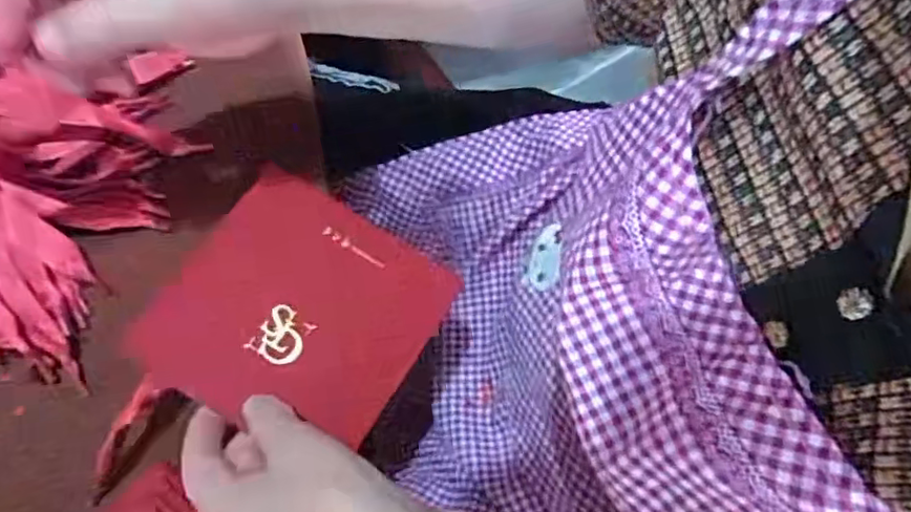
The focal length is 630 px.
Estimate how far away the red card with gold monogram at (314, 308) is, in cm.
36.1
